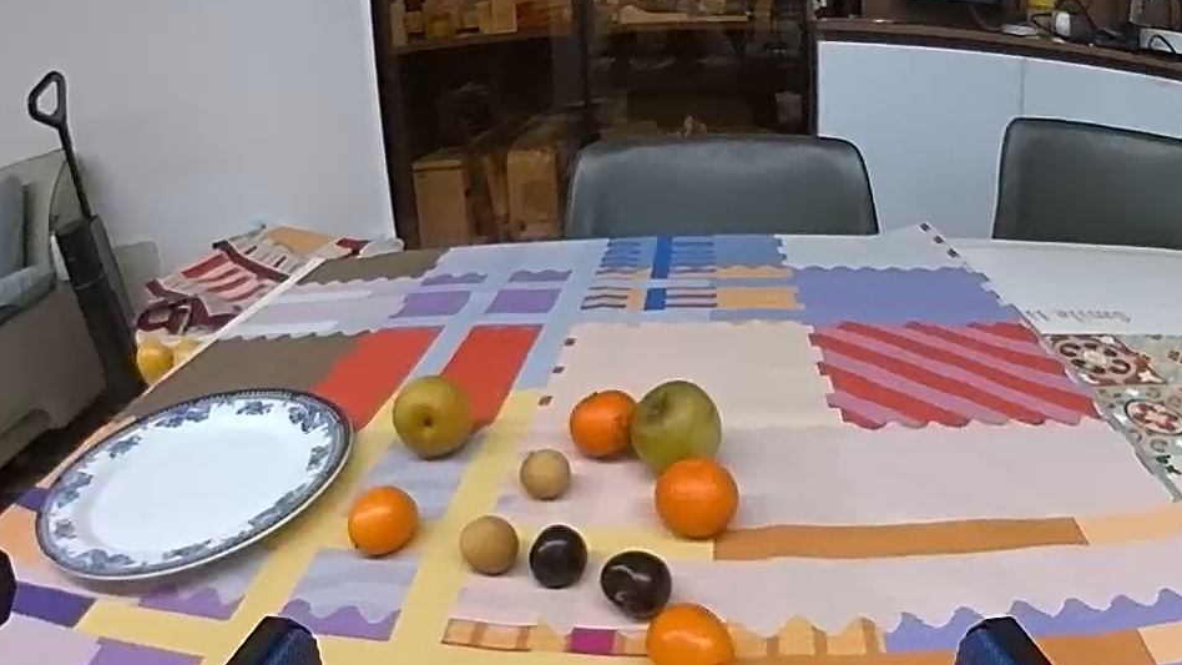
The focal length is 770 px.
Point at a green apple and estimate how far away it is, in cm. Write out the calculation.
Location: (678, 421)
Edge pixels: (631, 436), (717, 410)
Apparent size = sqrt((717 - 631)^2 + (436 - 410)^2) = 90 px
Real size ≈ 4.8 cm
Distance from the camera = focal length * real size / apparent size = 770 * 4.8 / 90 = 41.1 cm
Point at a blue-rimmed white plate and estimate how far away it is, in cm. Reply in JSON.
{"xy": [201, 478], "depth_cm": 43.2}
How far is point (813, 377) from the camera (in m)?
0.529
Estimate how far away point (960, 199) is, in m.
1.311
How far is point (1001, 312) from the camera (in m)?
0.626
